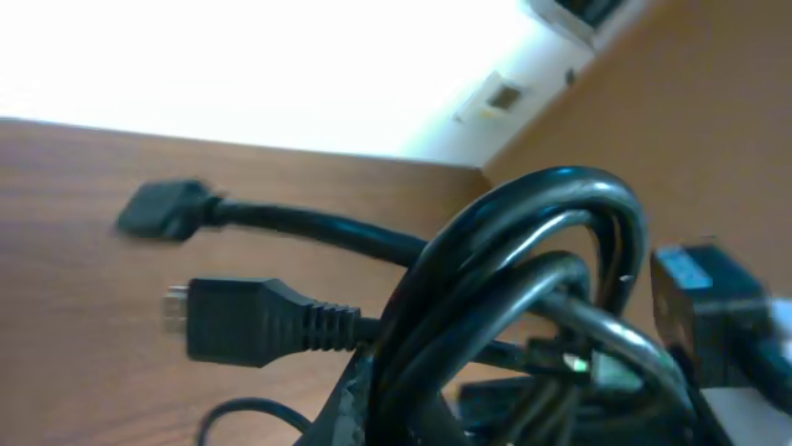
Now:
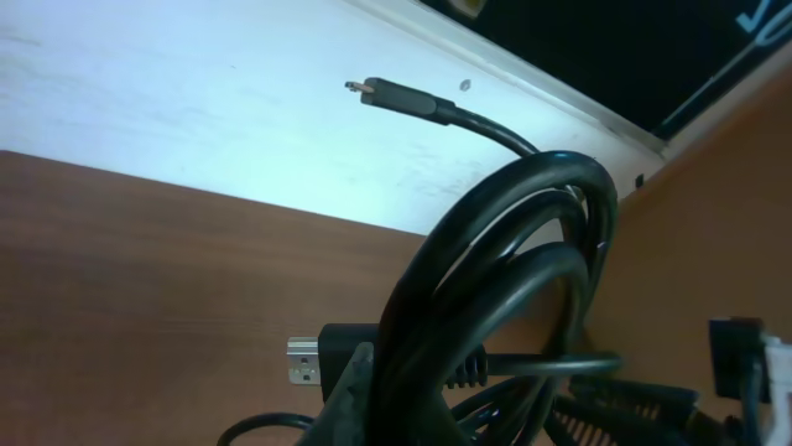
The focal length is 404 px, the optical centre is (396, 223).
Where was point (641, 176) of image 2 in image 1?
[571, 70]
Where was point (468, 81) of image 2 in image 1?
out of view
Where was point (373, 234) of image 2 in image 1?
[287, 159]
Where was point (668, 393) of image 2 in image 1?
moved
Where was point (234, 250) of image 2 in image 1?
[108, 198]
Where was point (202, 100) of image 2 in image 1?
out of view
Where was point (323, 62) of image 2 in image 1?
out of view
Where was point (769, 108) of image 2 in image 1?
out of view
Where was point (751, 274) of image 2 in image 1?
[672, 163]
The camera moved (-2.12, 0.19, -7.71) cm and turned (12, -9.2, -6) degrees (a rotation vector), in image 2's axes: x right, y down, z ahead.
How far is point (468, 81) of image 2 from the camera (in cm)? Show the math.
In image 1: out of view, so can't triangulate
Estimated depth ≈ 61.5 cm
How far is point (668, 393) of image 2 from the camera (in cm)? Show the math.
In image 1: it moved, so can't triangulate
Estimated depth ≈ 27.0 cm
